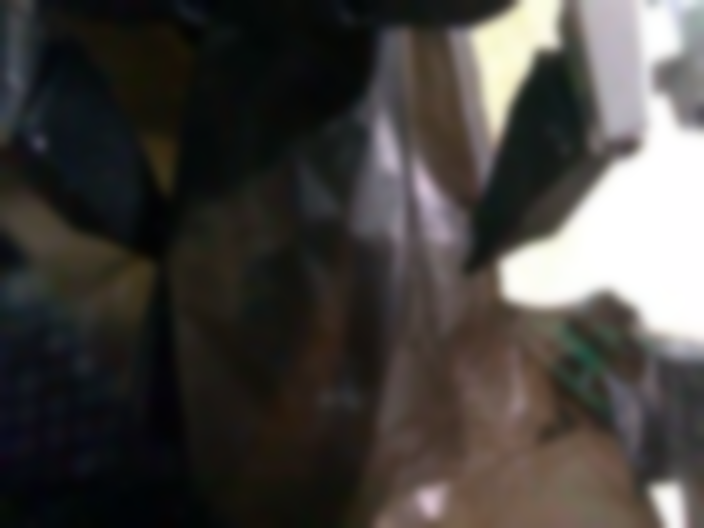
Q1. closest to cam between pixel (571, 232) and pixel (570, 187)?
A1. pixel (570, 187)

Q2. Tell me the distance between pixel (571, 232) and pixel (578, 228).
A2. 6 millimeters

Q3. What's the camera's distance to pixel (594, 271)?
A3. 306 millimeters

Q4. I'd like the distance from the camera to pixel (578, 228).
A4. 304 millimeters

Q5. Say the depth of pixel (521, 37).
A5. 293 millimeters

